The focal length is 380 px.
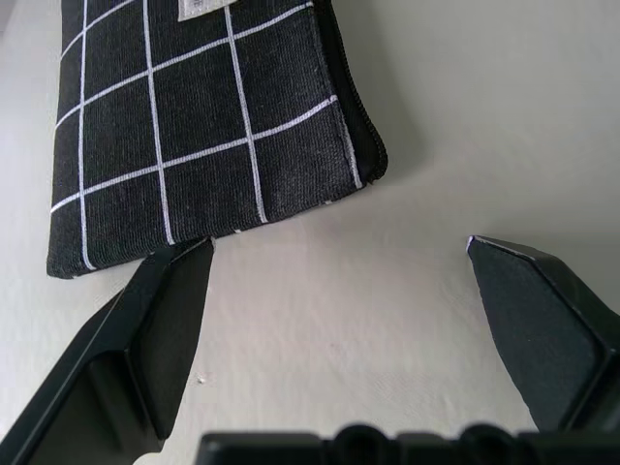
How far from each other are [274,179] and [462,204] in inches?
2.29

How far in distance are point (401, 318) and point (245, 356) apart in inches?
2.12

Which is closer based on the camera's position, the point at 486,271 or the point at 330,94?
the point at 486,271

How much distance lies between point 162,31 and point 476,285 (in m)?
0.146

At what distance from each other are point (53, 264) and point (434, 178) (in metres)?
0.146

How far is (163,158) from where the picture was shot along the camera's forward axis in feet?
0.442

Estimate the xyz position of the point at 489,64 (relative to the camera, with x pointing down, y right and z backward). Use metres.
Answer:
(-0.056, 0.059, -0.123)

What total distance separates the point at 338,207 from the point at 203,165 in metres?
0.048

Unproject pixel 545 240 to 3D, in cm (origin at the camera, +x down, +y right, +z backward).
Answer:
(0.1, 6.6, -10.5)

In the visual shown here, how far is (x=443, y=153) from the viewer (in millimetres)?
121

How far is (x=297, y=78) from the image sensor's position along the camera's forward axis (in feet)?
0.405

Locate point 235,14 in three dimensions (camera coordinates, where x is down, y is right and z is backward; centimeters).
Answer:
(-8.0, -2.6, -13.6)

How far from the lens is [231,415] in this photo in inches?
4.99

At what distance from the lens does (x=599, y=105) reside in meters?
0.109

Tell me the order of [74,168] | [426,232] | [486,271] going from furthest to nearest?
[74,168], [426,232], [486,271]

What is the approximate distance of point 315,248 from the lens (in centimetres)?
12.9

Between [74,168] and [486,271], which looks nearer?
[486,271]

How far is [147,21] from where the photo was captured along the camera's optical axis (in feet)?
0.497

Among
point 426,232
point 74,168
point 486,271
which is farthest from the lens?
point 74,168

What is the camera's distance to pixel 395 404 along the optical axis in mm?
109

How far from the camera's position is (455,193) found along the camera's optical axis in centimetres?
11.7

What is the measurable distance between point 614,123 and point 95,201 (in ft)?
0.562
